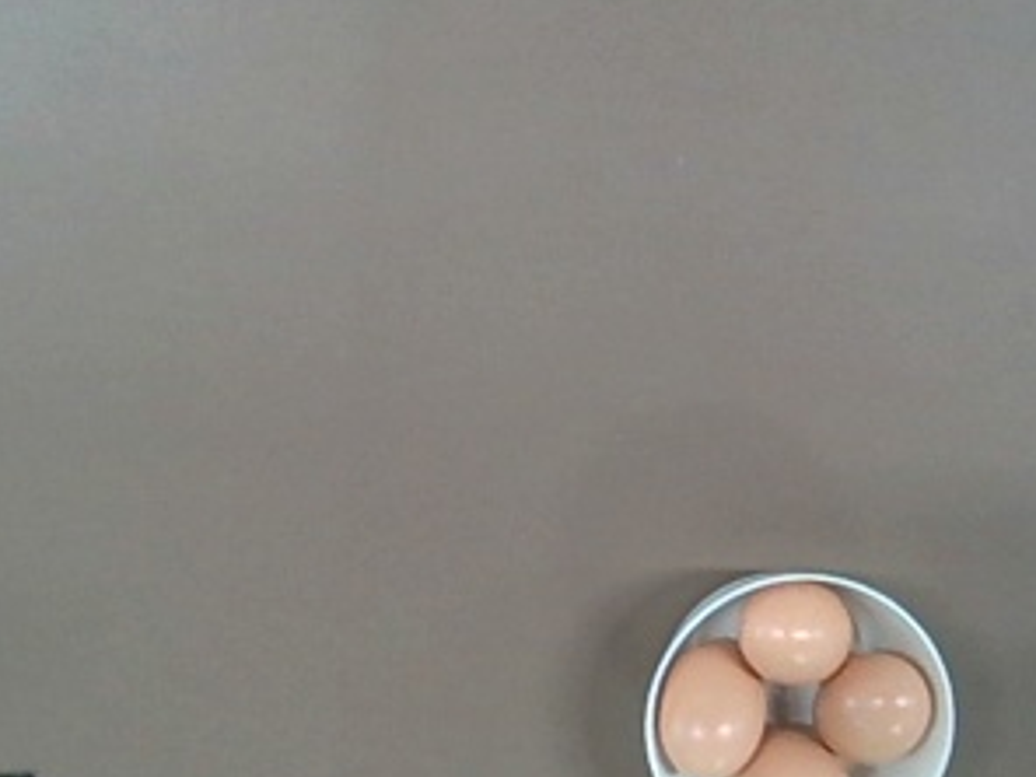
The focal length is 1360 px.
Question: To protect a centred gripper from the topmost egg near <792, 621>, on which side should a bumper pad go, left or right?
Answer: Right

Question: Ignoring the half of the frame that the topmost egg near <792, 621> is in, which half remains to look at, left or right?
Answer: Left

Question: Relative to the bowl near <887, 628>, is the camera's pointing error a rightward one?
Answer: No

